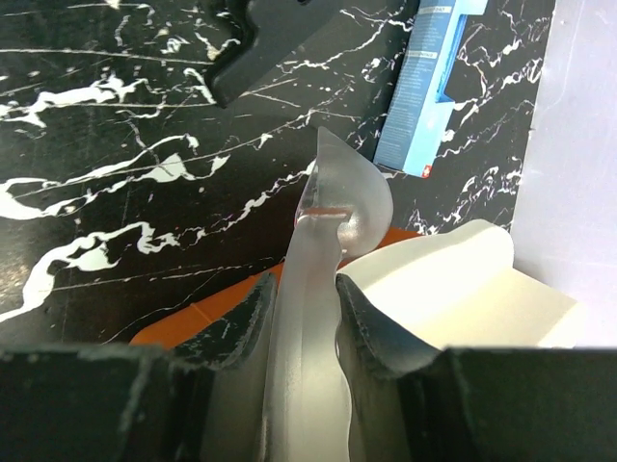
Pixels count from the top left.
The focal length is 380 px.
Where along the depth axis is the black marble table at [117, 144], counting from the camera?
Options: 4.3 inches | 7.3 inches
7.3 inches

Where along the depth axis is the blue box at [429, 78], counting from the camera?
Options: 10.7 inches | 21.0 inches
10.7 inches

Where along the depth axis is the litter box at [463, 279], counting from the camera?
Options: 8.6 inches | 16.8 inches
8.6 inches

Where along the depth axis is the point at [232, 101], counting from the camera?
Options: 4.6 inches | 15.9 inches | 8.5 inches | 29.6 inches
8.5 inches

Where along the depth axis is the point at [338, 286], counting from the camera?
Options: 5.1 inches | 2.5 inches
5.1 inches

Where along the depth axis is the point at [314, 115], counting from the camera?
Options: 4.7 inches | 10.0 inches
10.0 inches

